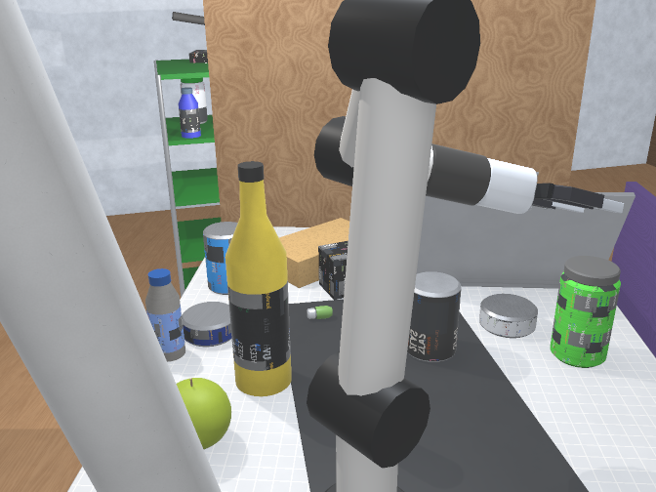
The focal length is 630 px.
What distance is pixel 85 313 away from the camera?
0.881 feet

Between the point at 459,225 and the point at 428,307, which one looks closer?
the point at 428,307

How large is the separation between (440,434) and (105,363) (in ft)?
1.809

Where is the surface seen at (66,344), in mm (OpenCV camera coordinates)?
(-113, 42, 270)

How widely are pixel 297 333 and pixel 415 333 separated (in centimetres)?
19.0

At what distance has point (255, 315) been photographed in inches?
30.45

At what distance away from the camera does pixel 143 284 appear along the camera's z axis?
8.060 feet

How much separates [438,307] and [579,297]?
0.184 m

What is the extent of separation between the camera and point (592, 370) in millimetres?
873

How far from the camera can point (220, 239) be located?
104.3cm

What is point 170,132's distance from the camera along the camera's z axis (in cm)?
176.8

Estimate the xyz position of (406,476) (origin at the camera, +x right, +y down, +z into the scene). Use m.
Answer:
(0.086, 0.252, 0.689)

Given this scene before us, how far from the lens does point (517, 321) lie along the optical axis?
3.070ft

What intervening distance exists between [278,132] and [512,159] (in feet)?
1.612

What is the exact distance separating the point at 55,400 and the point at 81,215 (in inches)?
3.63

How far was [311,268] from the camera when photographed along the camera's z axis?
111.4 centimetres

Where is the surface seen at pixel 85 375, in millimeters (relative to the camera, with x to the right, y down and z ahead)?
(-108, 58, 280)

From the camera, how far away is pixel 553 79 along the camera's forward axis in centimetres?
125.3

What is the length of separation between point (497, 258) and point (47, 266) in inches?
35.11
